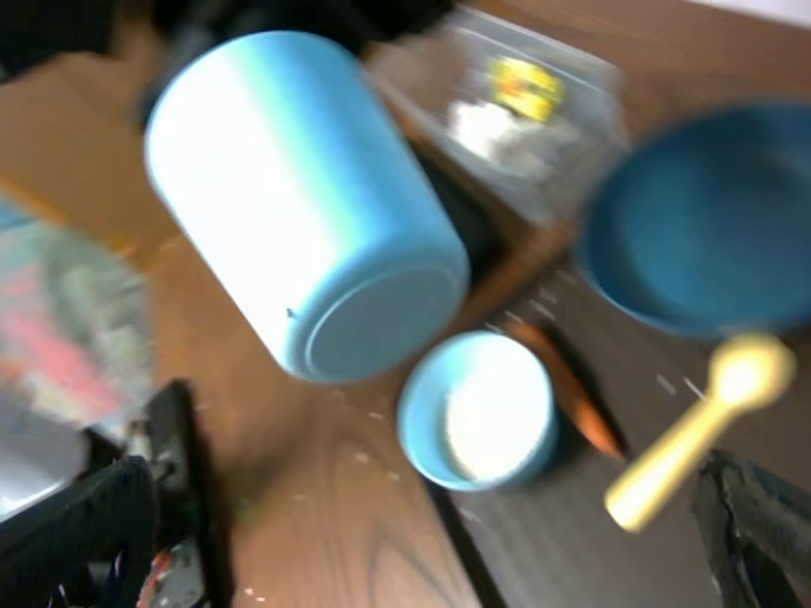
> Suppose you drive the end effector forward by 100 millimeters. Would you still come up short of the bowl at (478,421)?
yes
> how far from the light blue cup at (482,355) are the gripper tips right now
approximately 13.7 inches
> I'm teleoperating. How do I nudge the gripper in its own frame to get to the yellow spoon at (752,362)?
8.6 inches right; 4.4 inches down; 9.3 inches forward
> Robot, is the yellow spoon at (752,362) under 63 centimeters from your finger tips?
yes
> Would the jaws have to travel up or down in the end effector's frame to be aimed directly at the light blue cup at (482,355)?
down
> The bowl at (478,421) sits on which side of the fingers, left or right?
right
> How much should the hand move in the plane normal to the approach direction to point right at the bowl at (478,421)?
1.9 inches right; 7.9 inches down
